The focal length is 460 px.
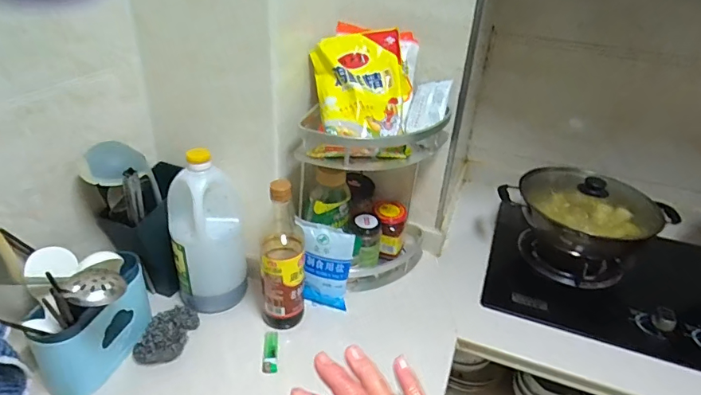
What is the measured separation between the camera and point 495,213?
1157 mm

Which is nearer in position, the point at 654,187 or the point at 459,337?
the point at 459,337

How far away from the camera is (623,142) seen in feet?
3.942

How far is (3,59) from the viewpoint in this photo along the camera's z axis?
56.2 cm

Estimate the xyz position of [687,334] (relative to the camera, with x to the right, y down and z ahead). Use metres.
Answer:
(0.615, 0.251, 0.840)

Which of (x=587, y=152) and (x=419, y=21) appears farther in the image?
(x=587, y=152)

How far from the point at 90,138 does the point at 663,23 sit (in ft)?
3.758

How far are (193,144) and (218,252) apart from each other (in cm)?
19.8

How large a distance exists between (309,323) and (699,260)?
89.9cm

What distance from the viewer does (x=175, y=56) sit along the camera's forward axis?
2.439 ft

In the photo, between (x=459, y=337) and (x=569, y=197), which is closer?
(x=459, y=337)

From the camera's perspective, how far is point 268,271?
0.734 metres

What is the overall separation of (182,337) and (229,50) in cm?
46.7

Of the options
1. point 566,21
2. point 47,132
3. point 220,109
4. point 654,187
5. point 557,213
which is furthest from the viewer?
point 654,187

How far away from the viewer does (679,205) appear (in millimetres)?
1196

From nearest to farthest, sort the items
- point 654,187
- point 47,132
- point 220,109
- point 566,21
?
point 47,132 < point 220,109 < point 566,21 < point 654,187

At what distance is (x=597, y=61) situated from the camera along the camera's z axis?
1.116 m

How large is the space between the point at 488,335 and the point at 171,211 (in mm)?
598

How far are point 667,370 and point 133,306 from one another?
34.70 inches

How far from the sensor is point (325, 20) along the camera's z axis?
0.816m

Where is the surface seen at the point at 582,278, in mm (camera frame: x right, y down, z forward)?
(484, 169, 960)

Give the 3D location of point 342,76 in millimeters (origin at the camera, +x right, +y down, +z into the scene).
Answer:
(-14, -198, 757)

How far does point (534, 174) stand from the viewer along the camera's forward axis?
1.016 meters
